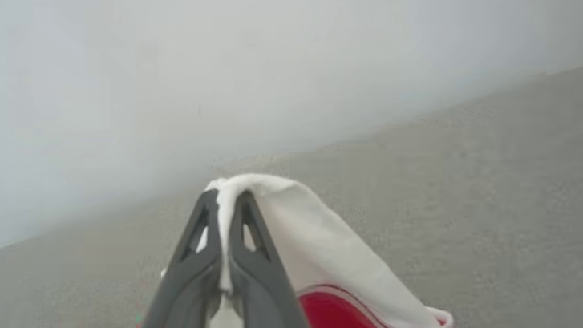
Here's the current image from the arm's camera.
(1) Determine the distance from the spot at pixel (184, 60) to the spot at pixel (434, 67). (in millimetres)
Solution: 337 millimeters
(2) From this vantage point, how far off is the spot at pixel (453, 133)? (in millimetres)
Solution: It's about 434 millimeters away.
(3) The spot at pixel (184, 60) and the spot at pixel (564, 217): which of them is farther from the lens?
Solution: The spot at pixel (184, 60), by depth.
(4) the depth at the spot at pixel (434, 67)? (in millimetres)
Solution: Somewhere near 552 millimeters.
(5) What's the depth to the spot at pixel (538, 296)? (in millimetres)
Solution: Maybe 277 millimeters.
